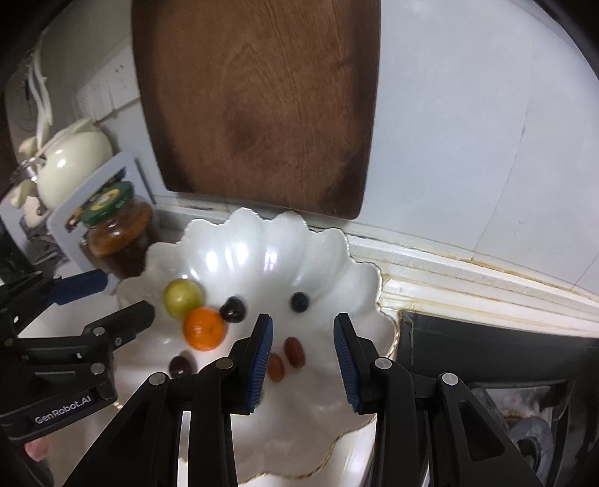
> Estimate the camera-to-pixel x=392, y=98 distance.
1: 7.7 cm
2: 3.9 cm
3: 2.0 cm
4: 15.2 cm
4: 15.2 cm
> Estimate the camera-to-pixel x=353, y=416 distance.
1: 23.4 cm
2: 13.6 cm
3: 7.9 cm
2: 13.6 cm
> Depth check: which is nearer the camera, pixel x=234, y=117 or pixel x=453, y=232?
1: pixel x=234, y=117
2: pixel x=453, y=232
1: pixel x=234, y=117
